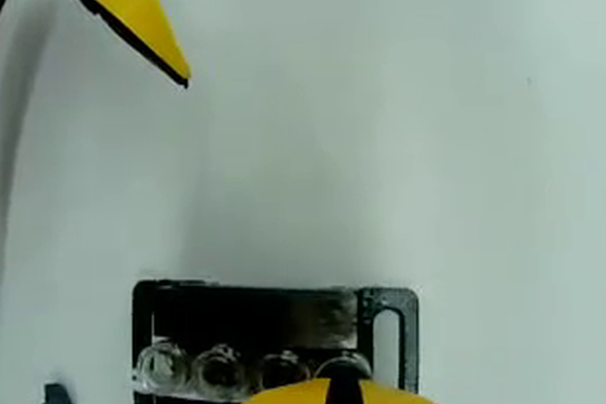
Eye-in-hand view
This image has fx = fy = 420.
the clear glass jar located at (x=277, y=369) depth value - 5 inches.
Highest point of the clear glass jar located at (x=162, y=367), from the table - 2 inches.
